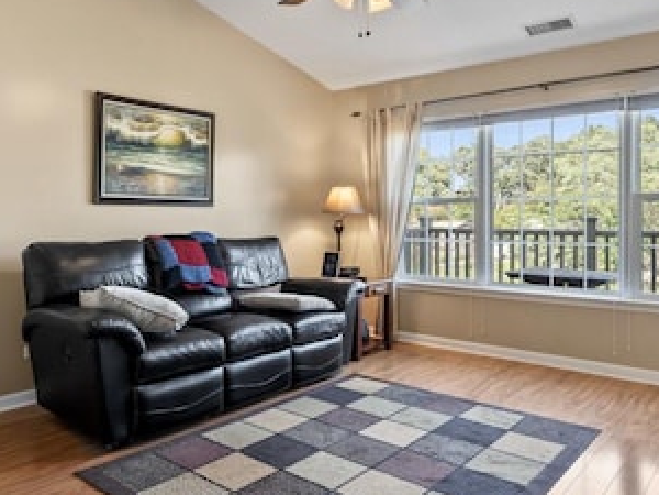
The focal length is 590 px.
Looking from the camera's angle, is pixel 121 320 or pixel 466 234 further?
pixel 466 234

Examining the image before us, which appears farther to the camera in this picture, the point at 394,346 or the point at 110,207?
the point at 394,346

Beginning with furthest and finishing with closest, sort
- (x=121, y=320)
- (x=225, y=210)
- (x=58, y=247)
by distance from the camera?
1. (x=225, y=210)
2. (x=58, y=247)
3. (x=121, y=320)

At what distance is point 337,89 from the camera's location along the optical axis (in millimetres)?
5862

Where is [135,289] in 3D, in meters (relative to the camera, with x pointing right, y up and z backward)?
(-1.20, -0.25, -3.54)

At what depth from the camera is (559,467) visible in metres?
2.91

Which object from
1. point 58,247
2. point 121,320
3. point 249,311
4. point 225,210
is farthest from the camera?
point 225,210

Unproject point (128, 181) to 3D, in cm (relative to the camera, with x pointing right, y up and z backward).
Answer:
(-144, 47, -407)

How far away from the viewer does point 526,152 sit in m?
4.99

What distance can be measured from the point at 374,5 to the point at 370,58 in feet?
6.94

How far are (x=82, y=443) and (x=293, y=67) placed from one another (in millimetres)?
3761

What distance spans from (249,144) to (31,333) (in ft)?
8.09

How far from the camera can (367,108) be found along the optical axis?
5737 millimetres

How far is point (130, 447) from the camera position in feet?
9.60

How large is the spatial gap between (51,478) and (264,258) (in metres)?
2.39

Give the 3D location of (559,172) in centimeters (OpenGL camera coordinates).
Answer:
(177, 60, -483)

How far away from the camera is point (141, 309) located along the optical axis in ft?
10.1

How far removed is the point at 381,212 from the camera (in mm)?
5570

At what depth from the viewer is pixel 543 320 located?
4858 millimetres

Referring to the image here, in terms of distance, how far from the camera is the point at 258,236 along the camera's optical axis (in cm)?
514

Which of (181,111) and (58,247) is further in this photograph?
(181,111)

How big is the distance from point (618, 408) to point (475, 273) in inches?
67.2

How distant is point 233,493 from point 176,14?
3407 mm
